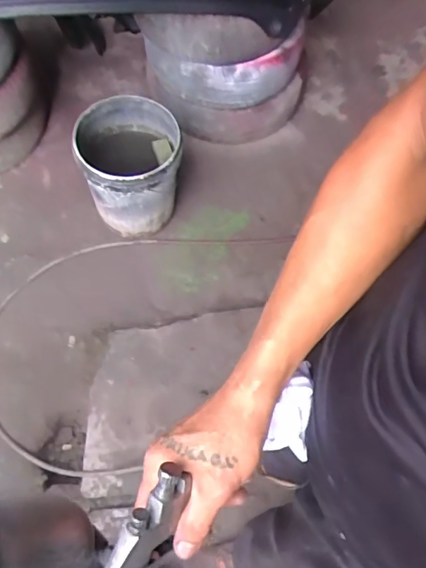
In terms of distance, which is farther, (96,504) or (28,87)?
(28,87)

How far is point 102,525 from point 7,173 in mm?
1156

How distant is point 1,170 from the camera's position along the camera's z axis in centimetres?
155.6

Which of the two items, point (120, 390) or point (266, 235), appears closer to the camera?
point (120, 390)

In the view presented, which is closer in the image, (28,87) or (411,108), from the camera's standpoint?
(411,108)

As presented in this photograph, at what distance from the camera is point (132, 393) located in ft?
4.216

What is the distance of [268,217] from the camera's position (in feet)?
5.174

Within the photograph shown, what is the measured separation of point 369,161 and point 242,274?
1.166 metres

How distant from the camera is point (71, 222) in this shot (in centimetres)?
156.1

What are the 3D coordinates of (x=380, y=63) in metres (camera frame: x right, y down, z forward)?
(0.719, -0.949, 1.958)

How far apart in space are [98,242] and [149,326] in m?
0.370

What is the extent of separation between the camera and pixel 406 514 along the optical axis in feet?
0.899

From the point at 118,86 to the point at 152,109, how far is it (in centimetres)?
65.5

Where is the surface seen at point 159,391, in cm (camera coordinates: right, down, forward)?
(-15.0, 30.4, 128.9)

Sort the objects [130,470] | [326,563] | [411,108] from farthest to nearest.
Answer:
1. [130,470]
2. [326,563]
3. [411,108]

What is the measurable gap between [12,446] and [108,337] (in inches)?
15.42

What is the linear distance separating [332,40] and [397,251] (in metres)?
1.835

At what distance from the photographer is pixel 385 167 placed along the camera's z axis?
12.93 inches

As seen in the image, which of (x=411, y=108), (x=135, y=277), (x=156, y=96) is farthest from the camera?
(x=156, y=96)

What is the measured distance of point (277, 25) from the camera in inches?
51.68

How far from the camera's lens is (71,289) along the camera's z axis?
144.6 centimetres

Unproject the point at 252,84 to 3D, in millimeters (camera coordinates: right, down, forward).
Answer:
(127, -635, 1454)

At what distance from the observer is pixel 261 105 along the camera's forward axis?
157.3cm
